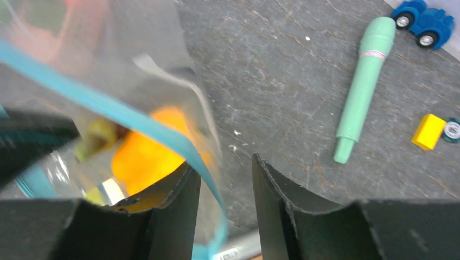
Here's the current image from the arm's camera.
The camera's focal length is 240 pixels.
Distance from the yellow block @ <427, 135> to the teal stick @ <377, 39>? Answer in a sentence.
They're about 16.4 centimeters apart.
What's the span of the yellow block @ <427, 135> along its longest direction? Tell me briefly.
About 5.4 centimeters.
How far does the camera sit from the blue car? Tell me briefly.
Somewhere near 37.1 centimeters.
